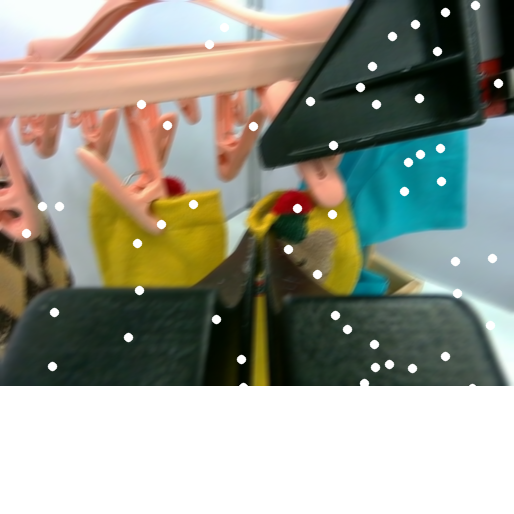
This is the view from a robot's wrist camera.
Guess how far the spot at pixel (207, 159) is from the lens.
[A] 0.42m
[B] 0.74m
B
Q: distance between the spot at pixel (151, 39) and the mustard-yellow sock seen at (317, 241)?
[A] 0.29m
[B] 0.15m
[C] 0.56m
C
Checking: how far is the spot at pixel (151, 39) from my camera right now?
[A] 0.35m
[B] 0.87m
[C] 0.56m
C
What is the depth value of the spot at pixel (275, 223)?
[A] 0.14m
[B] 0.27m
A
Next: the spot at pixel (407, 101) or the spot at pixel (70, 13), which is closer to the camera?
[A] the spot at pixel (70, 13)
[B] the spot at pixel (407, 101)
B
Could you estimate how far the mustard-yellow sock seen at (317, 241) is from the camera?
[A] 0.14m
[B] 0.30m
A
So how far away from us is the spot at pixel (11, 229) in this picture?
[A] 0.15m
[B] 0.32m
A
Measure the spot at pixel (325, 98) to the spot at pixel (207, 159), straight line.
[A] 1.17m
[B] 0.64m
B
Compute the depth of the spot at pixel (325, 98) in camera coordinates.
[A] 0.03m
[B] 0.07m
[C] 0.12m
C
